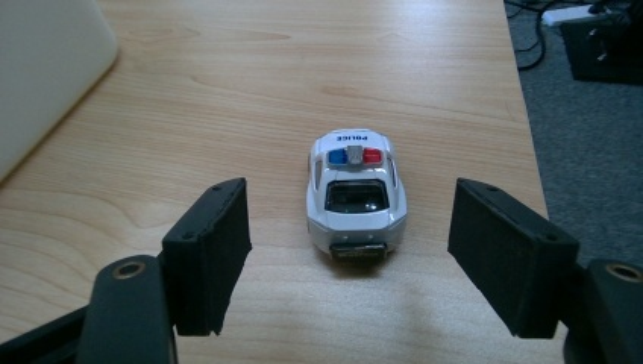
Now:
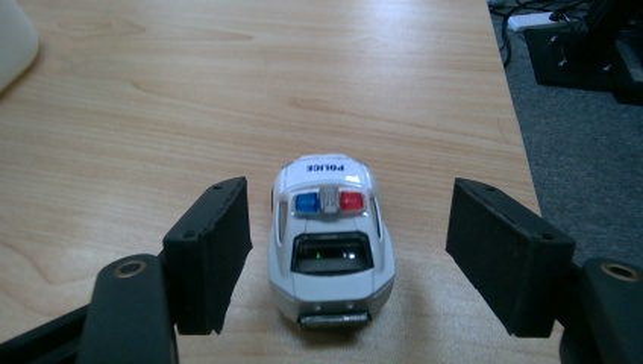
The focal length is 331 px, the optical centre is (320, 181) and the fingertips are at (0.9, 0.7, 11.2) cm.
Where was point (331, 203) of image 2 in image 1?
[356, 156]
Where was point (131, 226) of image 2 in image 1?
[195, 187]
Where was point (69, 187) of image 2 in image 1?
[147, 158]
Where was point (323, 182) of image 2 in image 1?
[350, 145]
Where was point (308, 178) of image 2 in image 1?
[338, 145]
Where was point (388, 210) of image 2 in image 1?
[405, 175]
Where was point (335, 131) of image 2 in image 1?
[361, 112]
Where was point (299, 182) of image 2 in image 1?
[331, 148]
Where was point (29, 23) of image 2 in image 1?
[111, 32]
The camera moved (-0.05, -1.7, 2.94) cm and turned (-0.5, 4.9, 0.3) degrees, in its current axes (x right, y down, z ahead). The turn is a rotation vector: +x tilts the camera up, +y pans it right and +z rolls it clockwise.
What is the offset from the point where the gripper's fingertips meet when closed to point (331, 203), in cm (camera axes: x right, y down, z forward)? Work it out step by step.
Match in image 1: (356, 156)
Lens distortion: small
Without the rotation = (356, 156) rotated by (0.5, -4.9, -0.3) degrees = (327, 153)
Disparity in y = 153 - 203 = -50 px
Pixels from centre = 153 - 181 = -28 px
Depth = (focal length × move down - pixels from centre × move ahead) / disparity = (331 × (-1.7) - (-28) × 2.94) / (-50) = (-562.7 - (-82.32)) / (-50) = -480.38 / (-50) = 9.6 cm
Right of the camera = (x - centre x) × depth / focal length = (331 - 320) × 9.6 / 331 = 0.3 cm
Down from the camera = (y - centre y) × depth / focal length = (203 - 181) × 9.6 / 331 = 0.6 cm
Offset = (right, down, depth) - fingertips = (0.3, 0.6, 9.6) - (0.9, 0.7, 11.2) = (-0.6, -0.1, -1.6) cm
Between the fingers? yes
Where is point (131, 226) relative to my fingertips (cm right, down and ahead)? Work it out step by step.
Match in image 1: (195, 187)
Lens distortion: small
Without the rotation = (195, 187) rotated by (0.5, -4.9, -0.3) degrees = (162, 185)
Disparity in y = 185 - 226 = -41 px
Pixels from centre = 185 - 181 = 4 px
Depth = (focal length × move down - pixels from centre × move ahead) / disparity = (331 × (-1.7) - 4 × 2.94) / (-41) = (-562.7 - 11.76) / (-41) = -574.46 / (-41) = 14.0 cm
Right of the camera = (x - centre x) × depth / focal length = (131 - 320) × 14.0 / 331 = -8.0 cm
Down from the camera = (y - centre y) × depth / focal length = (226 - 181) × 14.0 / 331 = 1.9 cm
Offset = (right, down, depth) - fingertips = (-8.0, 1.9, 14.0) - (0.9, 0.7, 11.2) = (-8.9, 1.2, 2.8) cm
Between the fingers? no
